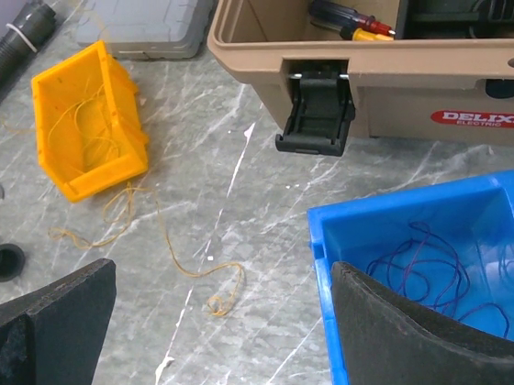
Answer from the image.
Q1. Which side of the yellow bin at pixel (x=93, y=139) is the blue bin at pixel (x=468, y=215) on in the image, left or right?
A. left B. right
A1. B

Q2. To place the grey case at pixel (x=155, y=27) at the blue bin at pixel (x=468, y=215), would a person move it down or up in the picture?
A. up B. down
A2. B

Q3. Select right or left: where is the blue bin at pixel (x=468, y=215) relative to the grey case at pixel (x=155, y=27) in the photo?
A. right B. left
A3. A

Q4. Does the yellow bin at pixel (x=93, y=139) measure more than 0.091 m in width?
A. No B. Yes
A4. B

Q5. For the blue bin at pixel (x=468, y=215) to reach the grey case at pixel (x=155, y=27), which depth direction relative to the camera is needed: farther or closer?
A. farther B. closer
A5. A

